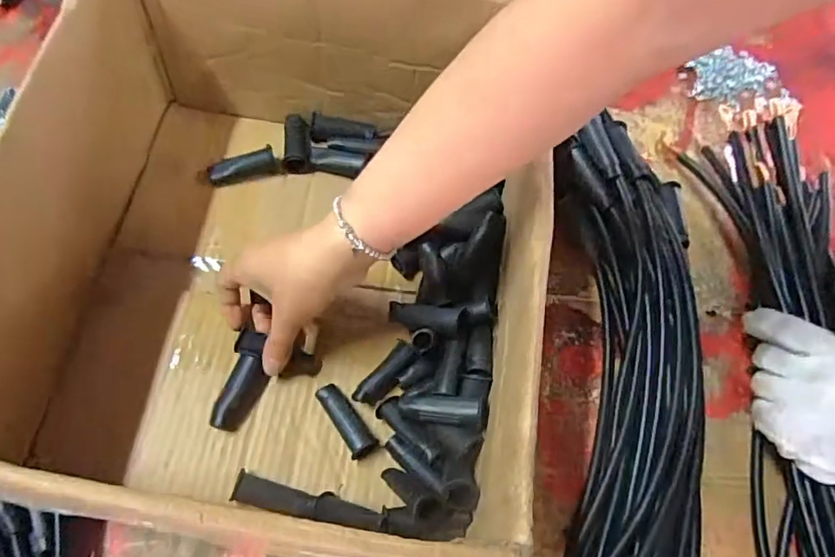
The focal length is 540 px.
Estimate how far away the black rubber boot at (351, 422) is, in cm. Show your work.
Edge pixels: (326, 384), (368, 456)
Real size ≈ 6.5 cm
Size in pixels = √((368 − 326)² + (456 − 384)²) = 83 px
Depth = focal length × real size / size in pixels = 540 × 6.5 / 83 = 42.3 cm
